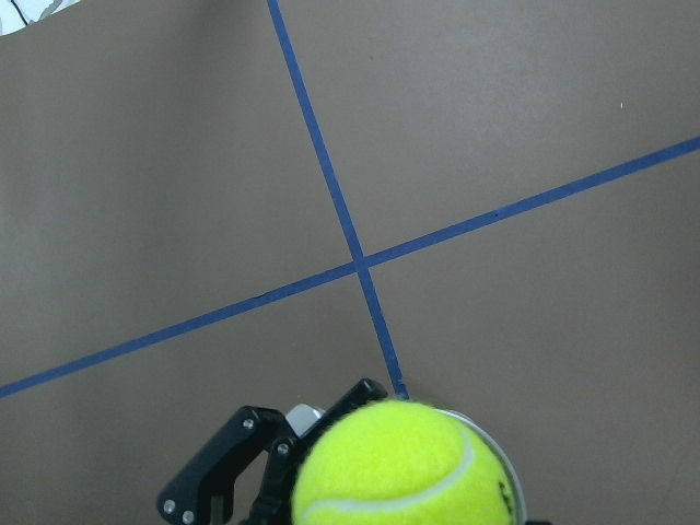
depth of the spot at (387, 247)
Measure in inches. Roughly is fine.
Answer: 17 in.
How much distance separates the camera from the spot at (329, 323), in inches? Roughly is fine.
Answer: 17 in.
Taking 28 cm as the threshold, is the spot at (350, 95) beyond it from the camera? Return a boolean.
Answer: True
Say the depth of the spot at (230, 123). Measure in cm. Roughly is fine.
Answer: 49 cm.
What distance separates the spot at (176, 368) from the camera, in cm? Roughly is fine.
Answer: 45 cm.
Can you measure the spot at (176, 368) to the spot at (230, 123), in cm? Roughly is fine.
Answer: 24 cm.
